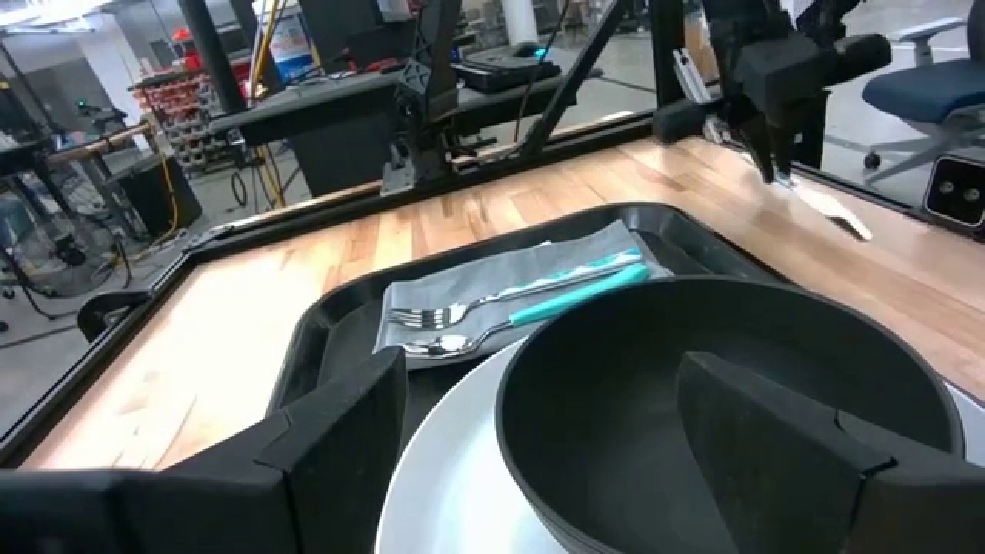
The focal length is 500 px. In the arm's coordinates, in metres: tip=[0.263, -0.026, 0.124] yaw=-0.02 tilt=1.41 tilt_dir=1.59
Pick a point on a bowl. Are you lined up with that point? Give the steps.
Bowl: at (601, 408)
Spot straight below the gripper: below the picture
Offset right in the picture ≈ 0.016 m
Offset up in the picture ≈ 0.097 m
Picture right, in the arm's axes = (cos(yaw), sin(yaw)) = (cos(-0.02), sin(-0.02)) = (1.000, -0.020)
Picture up, in the arm's axes = (-sin(yaw), cos(yaw)) = (0.020, 1.000)
Move = offset right × picture right + offset up × picture up = 0.016 × (1.000, -0.020) + 0.097 × (0.020, 1.000) = (0.018, 0.097) m
Target = tip + move = (0.263, -0.026) + (0.018, 0.097) = (0.281, 0.071) m
Distance to move = √(0.018² + 0.097²) = 0.099 m
Lined up (within 0.02 m)? 0.099 ≥ 0.02, so no
